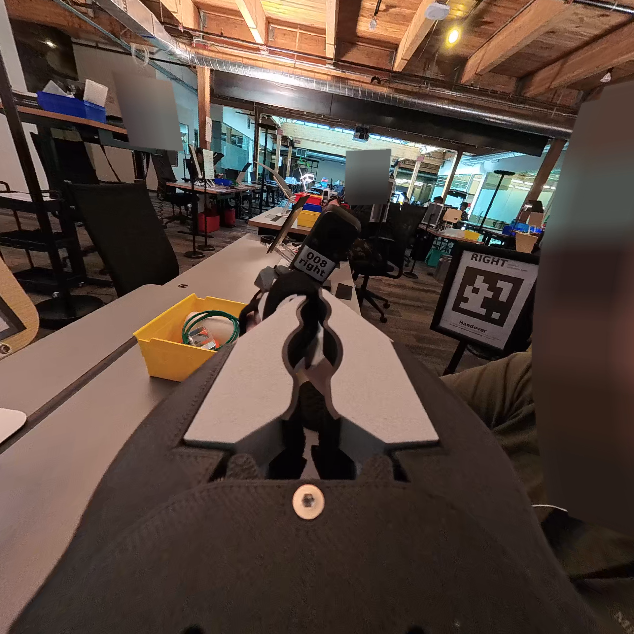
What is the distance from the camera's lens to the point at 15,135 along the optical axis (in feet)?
4.416

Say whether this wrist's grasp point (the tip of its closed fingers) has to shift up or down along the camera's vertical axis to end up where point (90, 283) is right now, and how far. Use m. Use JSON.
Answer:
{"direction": "up", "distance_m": 0.275}

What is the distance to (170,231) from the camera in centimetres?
429.8

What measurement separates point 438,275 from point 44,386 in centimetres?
471.3

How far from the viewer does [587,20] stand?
3306mm

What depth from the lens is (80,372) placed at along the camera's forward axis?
508mm

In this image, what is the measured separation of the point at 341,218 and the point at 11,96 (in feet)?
6.776

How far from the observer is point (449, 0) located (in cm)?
343.9

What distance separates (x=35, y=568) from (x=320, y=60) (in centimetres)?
671.2

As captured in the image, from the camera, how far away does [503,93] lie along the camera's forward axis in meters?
4.736

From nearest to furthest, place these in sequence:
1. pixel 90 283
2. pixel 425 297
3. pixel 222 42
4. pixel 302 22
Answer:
1. pixel 90 283
2. pixel 425 297
3. pixel 302 22
4. pixel 222 42

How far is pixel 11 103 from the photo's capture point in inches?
51.08

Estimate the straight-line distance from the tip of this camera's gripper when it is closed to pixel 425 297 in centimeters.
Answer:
368.7

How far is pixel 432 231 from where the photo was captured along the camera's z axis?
4406 millimetres

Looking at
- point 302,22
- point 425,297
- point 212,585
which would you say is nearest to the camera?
point 212,585

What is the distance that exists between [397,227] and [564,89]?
549.3 cm

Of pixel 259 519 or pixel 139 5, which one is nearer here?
pixel 259 519

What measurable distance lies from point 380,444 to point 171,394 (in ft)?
0.196

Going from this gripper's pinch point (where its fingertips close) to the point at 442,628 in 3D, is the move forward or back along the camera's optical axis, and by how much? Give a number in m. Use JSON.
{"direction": "back", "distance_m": 0.116}

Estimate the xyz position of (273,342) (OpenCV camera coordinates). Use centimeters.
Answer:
(-1.6, 1.0, 9.9)

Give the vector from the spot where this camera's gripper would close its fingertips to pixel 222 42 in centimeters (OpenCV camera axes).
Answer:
(-171.2, -497.3, 467.9)

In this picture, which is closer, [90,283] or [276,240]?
[276,240]

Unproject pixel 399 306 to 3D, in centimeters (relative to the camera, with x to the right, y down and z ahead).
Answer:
(93.5, -11.5, 303.2)

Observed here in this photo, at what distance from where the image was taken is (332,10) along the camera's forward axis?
344.0cm

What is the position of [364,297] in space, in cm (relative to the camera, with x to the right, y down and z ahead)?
(47.1, -19.1, 262.6)

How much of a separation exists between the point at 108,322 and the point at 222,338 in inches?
29.62
